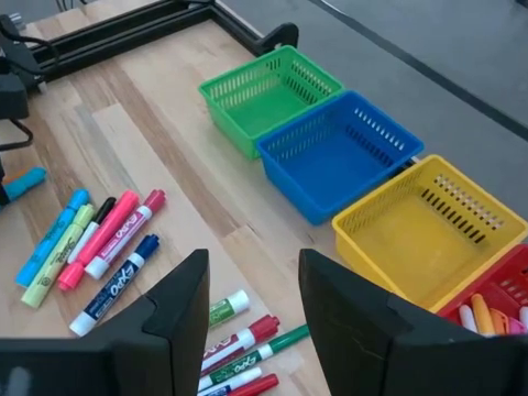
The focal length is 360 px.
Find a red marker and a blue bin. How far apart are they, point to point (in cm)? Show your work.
Red marker: at (127, 204), depth ≈ 40.5 cm
Blue bin: at (342, 147), depth ≈ 45.6 cm
Gap across the image ≈ 27.1 cm
Depth gap = 45.6 - 40.5 = 5.1 cm
Total distance = √(gap across the image² + depth gap²) = √(27.1² + 5.1²) = 27.6 cm
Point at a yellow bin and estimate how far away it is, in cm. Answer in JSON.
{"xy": [428, 230], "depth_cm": 39.0}
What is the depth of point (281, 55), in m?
0.489
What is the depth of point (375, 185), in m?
0.379
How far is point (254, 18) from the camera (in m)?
2.160
